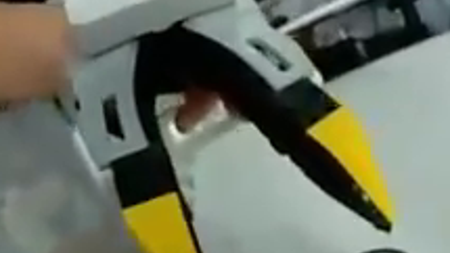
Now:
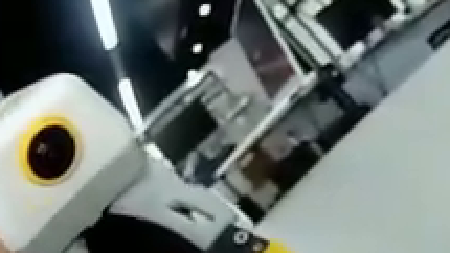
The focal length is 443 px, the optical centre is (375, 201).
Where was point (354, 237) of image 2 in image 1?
[385, 155]
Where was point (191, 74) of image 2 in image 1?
out of view
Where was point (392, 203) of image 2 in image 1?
[435, 137]
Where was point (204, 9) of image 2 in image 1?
out of view
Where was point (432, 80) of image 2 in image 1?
out of view
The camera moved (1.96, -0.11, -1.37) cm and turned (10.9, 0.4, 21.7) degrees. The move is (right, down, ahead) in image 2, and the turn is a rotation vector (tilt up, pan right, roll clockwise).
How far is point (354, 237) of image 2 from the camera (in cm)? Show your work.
Match in image 1: (385, 155)
Lens distortion: small
Corrected for the turn = (385, 155) rotated by (-10.9, -0.4, -21.7) degrees = (380, 238)
Disparity in x = 380 - 354 = 26 px
Pixels from centre = 380 - 375 = 5 px
Depth = (focal length * move right - pixels from centre * move ahead) / disparity = (443 * 1.96 - 5 * (-1.37)) / 26 = (868.28 - (-6.85)) / 26 = 875.13 / 26 = 33.7 cm
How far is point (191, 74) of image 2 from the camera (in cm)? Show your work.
Match in image 1: out of view, so can't triangulate
Depth ~ 442.6 cm
